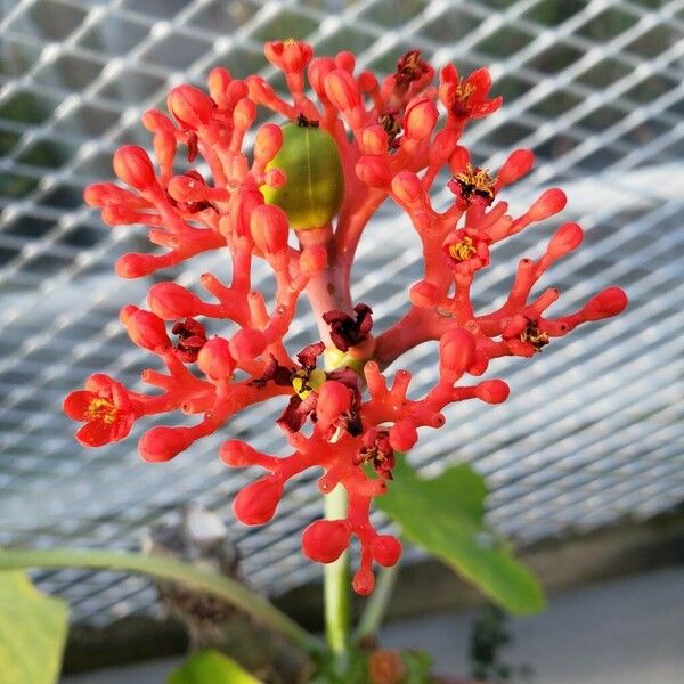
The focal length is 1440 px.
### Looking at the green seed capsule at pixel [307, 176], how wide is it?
Around 1.0 cm

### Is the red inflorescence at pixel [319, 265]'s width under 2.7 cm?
No

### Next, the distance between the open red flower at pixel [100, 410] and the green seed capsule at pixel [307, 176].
Around 4.0 cm

